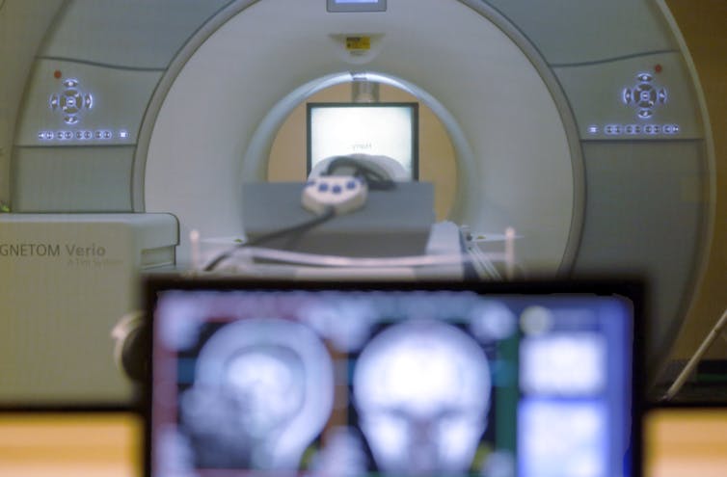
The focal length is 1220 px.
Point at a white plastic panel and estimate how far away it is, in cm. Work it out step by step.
Position in the image: (648, 225)
Edge pixels: (638, 143), (658, 370)
Size in pixels = sqrt((658 - 638)**2 + (370 - 143)**2) = 228 px
Physical size ~ 82.0 cm
Distance = focal length * physical size / size in pixels = 1220 * 82.0 / 228 = 438.8 cm
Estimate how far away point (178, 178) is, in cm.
437.3
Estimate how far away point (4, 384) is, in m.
3.901
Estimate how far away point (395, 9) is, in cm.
441.7
